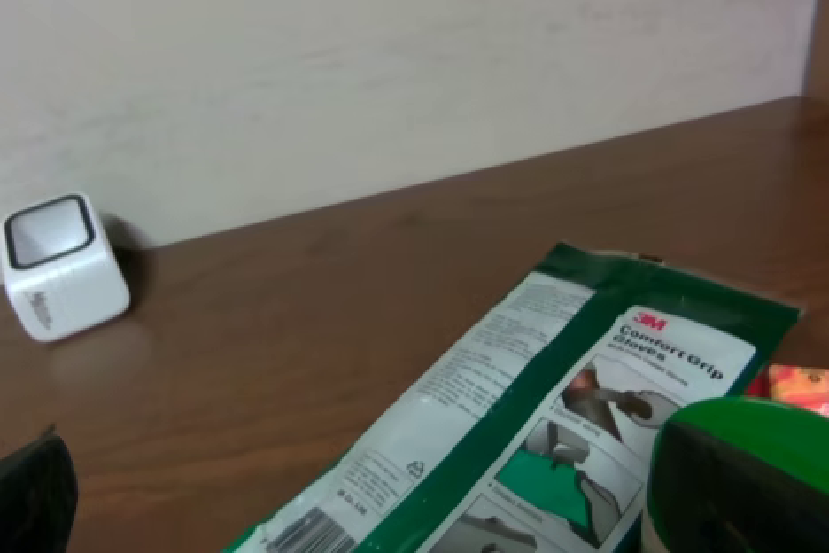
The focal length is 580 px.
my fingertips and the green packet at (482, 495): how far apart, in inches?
That's about 7.0 inches.
